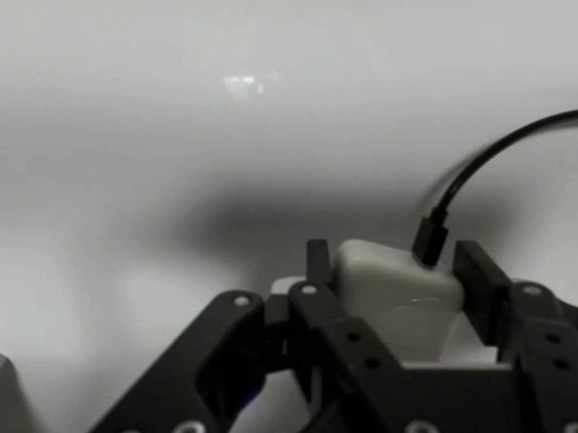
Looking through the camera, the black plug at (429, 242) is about 16 centimetres away.
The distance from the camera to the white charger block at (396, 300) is 16 centimetres.
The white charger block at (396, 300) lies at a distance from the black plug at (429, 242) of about 3 centimetres.
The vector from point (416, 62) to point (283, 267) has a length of 11 centimetres.
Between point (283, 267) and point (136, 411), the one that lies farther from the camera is point (283, 267).
